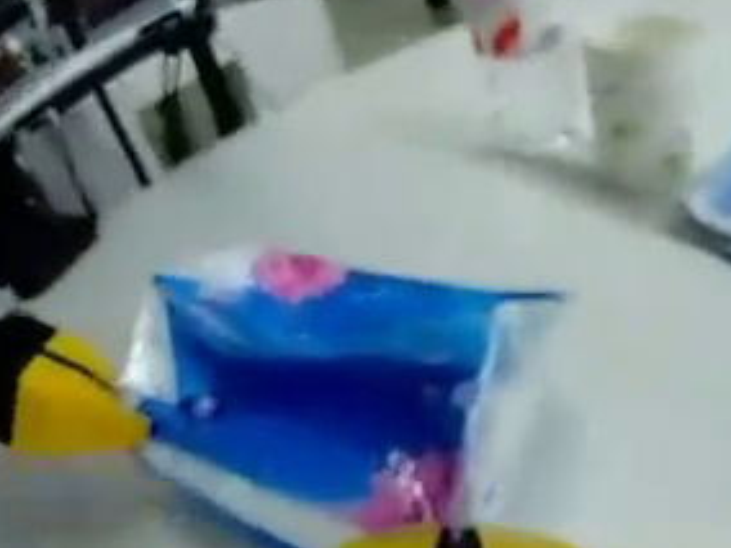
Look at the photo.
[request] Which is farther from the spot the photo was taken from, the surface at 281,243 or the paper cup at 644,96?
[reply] surface at 281,243
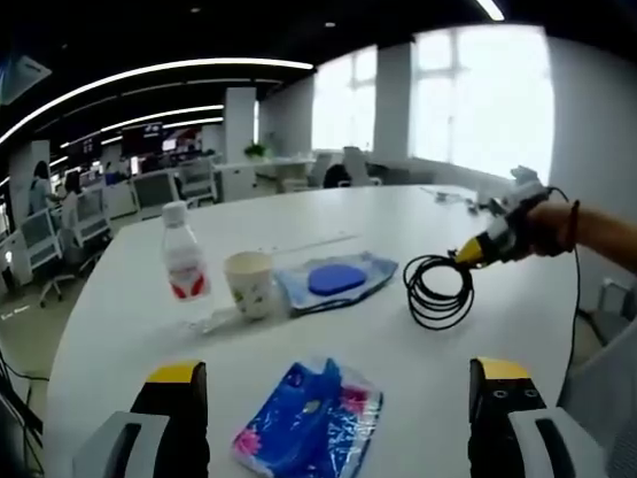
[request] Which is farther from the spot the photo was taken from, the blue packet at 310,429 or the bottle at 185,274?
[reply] bottle
